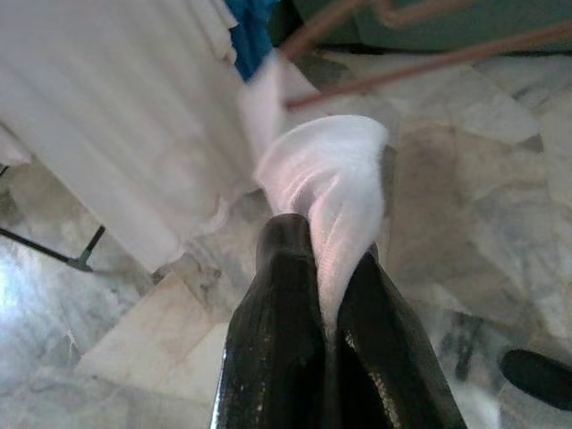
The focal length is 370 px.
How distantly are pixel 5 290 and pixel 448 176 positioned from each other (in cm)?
128.6

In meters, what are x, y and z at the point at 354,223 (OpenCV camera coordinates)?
(0.013, 0.002, 0.069)

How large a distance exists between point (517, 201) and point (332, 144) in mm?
828

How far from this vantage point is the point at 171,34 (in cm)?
56.5

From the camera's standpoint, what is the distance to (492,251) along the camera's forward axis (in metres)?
0.726

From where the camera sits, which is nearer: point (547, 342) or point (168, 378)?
point (547, 342)

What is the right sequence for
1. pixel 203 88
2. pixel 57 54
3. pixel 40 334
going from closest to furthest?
pixel 57 54 < pixel 203 88 < pixel 40 334

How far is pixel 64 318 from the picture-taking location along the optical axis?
37.53 inches

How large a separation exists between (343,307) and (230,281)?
828 millimetres

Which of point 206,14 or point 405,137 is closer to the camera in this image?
point 206,14

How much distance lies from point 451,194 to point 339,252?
0.841m

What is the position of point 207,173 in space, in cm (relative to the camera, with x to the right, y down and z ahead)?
(-17.3, -8.6, 77.0)

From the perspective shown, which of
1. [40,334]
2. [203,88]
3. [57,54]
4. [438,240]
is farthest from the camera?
[40,334]

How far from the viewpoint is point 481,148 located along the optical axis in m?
0.848

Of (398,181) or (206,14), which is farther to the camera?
(398,181)

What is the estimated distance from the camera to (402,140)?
0.910m

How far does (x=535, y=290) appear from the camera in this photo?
662 mm

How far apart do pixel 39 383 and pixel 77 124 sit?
68.9 centimetres

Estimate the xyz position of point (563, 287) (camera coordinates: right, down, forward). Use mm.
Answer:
(507, 135, 653)

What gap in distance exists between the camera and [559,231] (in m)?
0.712

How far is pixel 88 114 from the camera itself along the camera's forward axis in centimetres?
59.8

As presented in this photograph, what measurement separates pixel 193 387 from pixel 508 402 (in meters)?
0.603

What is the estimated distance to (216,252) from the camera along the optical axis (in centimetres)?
91.1
